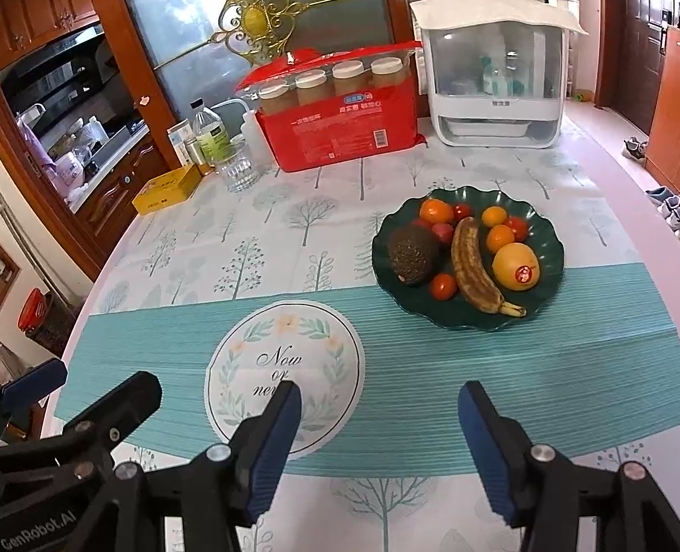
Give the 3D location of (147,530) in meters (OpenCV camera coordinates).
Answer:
(-0.052, 0.061, 0.055)

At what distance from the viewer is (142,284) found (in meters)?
0.565

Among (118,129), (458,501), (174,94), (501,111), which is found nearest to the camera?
(458,501)

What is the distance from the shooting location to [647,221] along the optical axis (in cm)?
35.9

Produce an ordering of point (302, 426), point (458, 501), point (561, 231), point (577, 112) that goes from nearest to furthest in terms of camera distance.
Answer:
1. point (458, 501)
2. point (302, 426)
3. point (561, 231)
4. point (577, 112)

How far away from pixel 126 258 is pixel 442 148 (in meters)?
0.719

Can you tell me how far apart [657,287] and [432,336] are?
325 mm

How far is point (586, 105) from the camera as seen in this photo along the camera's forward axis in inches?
84.32

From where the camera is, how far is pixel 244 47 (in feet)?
2.107

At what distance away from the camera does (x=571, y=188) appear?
444mm

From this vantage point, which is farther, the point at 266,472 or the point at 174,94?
the point at 174,94

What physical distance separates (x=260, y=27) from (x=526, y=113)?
1.982 feet

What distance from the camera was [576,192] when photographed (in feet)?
1.429

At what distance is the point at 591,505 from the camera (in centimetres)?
5.2

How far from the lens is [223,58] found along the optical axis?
2.190 feet

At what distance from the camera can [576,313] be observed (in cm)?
31.1

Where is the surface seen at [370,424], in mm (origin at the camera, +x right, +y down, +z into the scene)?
(27, 145, 302)

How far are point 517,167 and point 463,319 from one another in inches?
13.96

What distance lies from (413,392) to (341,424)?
0.079 metres

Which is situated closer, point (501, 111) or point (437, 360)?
point (437, 360)

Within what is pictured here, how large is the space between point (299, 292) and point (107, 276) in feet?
1.733

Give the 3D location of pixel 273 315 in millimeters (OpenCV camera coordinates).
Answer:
(-88, 50, 427)

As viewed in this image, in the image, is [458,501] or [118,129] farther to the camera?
[118,129]
